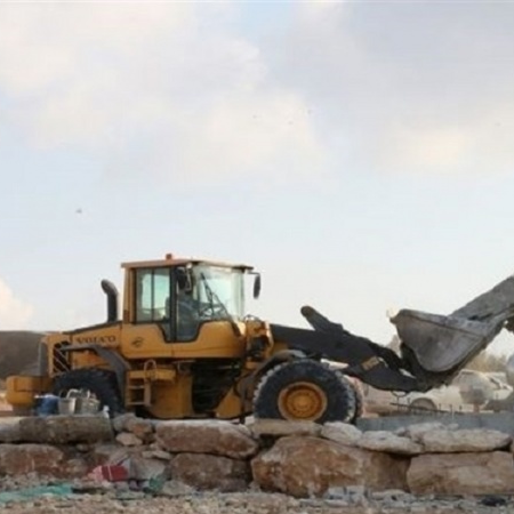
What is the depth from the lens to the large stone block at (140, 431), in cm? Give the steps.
Opposite edges: (124, 429), (154, 429)
Physical size parallel to the image plane ≈ 27.9 cm
Size in pixels = 154 − 124 = 30 px
Focal length ≈ 1090 px
Depth = focal length × physical size / size in pixels = 1090 × 27.9 / 30 = 1013.7 cm
